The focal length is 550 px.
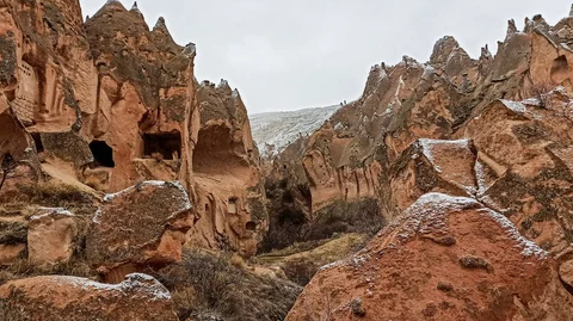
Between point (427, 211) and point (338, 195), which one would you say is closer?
point (427, 211)

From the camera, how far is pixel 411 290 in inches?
164

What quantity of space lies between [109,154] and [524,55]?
1708 centimetres

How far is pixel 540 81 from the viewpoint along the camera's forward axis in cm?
1928

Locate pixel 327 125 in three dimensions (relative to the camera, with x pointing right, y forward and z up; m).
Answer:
(2.43, 32.92, 2.05)

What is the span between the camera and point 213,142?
23655mm

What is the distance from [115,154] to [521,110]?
13628mm

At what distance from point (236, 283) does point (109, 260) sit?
381cm

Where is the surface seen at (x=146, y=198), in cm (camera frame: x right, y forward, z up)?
(-203, 796, -55)

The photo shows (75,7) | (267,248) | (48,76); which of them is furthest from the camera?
(267,248)

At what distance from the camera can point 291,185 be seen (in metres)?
31.6

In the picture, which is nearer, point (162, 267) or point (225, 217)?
point (162, 267)

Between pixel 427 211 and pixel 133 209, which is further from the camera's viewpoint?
pixel 133 209

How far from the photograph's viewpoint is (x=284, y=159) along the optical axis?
35460 mm

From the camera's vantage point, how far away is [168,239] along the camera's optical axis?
25.2 ft

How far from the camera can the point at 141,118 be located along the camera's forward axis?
60.3 ft

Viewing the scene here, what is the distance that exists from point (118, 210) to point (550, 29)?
23.7 meters

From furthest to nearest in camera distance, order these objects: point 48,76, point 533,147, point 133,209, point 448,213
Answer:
point 48,76 > point 133,209 > point 533,147 > point 448,213

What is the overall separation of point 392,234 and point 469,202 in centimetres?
68

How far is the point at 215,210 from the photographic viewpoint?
20601mm

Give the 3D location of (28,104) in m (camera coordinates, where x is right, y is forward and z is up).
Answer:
(-6.66, 14.02, 1.45)

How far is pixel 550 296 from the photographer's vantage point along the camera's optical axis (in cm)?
407

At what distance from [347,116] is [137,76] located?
2141cm
